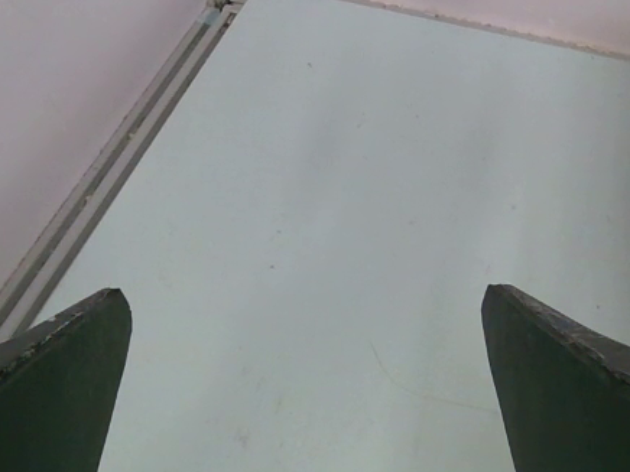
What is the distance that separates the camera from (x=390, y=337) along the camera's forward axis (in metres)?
0.435

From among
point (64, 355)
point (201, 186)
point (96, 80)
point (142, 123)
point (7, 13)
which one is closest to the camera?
point (64, 355)

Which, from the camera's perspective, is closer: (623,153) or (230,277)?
(230,277)

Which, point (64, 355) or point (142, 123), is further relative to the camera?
point (142, 123)

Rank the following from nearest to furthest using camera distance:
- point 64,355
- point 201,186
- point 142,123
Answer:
point 64,355 < point 201,186 < point 142,123

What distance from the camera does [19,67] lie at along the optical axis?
0.457m

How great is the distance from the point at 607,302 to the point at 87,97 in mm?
460

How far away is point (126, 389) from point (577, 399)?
1.186 ft

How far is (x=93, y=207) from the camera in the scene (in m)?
0.547

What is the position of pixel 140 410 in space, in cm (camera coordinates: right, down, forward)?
(-11.3, 11.3, 40.2)

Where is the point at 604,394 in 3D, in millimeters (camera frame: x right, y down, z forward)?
(41, 23, 89)

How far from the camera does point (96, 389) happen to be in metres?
0.126

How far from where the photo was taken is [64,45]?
498 millimetres

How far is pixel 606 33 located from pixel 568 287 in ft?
1.009

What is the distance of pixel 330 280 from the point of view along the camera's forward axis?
0.461 meters

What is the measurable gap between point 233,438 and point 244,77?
341 mm

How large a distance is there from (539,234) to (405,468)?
21.5cm

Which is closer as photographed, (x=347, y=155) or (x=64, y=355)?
(x=64, y=355)

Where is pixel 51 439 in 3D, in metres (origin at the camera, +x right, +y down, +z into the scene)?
(-0.045, 0.035, 0.105)

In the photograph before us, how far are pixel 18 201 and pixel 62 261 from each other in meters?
0.060

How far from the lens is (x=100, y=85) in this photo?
559 millimetres

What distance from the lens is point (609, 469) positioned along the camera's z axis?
8.9cm

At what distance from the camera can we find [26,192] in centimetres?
50.3
